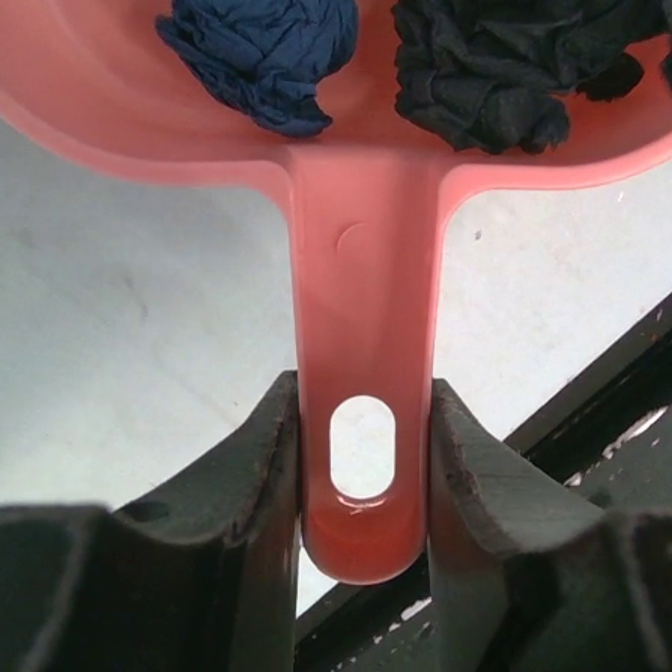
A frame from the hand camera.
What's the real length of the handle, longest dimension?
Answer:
8.2 cm or so.
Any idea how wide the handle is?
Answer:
2.5 cm wide.
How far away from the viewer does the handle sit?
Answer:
The depth is 11.6 cm.
